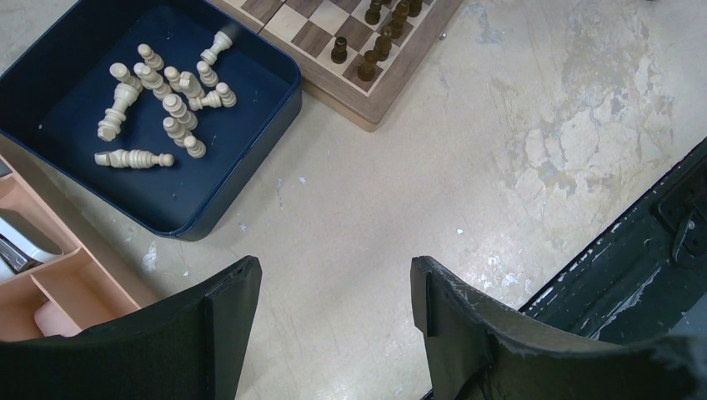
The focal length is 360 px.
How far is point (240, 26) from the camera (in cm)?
31.0
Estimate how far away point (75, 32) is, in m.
0.301
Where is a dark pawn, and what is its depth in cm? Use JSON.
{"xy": [339, 53], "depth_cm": 34.3}
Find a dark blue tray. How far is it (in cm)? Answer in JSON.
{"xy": [57, 85], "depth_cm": 31.6}
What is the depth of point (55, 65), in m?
0.303
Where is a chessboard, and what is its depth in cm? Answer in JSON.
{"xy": [300, 25], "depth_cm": 34.9}
